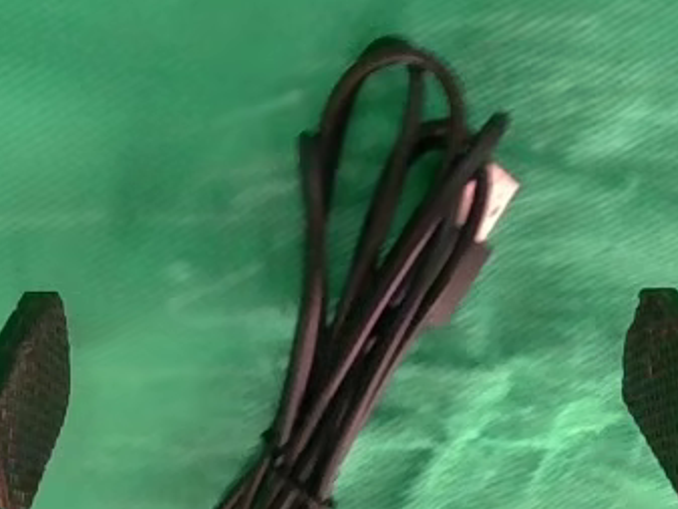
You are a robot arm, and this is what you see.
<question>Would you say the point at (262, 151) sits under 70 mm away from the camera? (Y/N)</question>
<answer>N</answer>
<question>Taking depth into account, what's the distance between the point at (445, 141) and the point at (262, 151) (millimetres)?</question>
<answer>32 mm</answer>
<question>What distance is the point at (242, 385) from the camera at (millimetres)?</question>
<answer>166 mm</answer>
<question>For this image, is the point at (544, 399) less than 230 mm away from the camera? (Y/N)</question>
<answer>Y</answer>
